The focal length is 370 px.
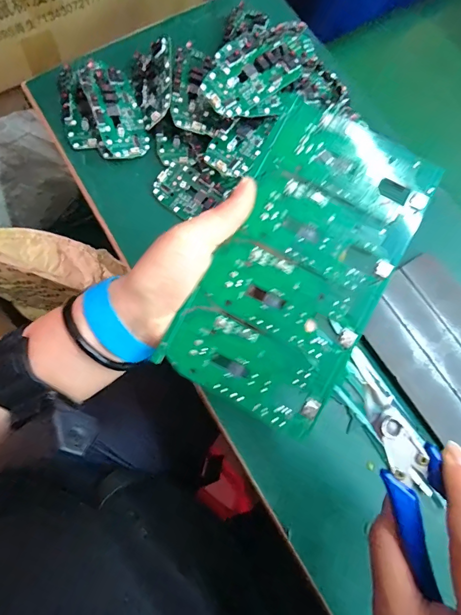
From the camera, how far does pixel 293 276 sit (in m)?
0.234

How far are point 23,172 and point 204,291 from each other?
55.4 cm

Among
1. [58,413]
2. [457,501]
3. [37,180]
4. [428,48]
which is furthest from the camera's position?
[37,180]

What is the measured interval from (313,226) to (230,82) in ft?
0.561

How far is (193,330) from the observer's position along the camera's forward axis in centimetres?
23.6

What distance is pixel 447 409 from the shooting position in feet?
0.985

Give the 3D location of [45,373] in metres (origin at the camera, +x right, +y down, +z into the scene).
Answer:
(-0.120, 0.043, 0.240)

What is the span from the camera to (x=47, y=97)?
0.382m

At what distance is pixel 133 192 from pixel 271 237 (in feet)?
0.606

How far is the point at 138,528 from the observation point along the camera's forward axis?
330 mm

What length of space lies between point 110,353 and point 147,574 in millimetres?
192

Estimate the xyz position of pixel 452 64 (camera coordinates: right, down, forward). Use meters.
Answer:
(0.255, -0.278, 0.426)

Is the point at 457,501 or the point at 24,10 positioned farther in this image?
the point at 24,10

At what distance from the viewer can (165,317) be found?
0.234 meters

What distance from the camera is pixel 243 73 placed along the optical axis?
32.1cm

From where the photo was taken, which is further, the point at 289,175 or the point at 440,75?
the point at 440,75

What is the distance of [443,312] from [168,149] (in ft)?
0.968

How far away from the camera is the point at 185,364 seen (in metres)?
0.236

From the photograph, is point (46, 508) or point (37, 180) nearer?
point (46, 508)

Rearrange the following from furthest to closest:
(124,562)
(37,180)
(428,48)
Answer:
(37,180)
(428,48)
(124,562)

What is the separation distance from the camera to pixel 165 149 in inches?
14.28

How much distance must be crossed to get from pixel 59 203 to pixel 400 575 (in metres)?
0.782

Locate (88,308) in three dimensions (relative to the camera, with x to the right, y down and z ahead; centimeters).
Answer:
(-8.9, 0.0, 23.4)
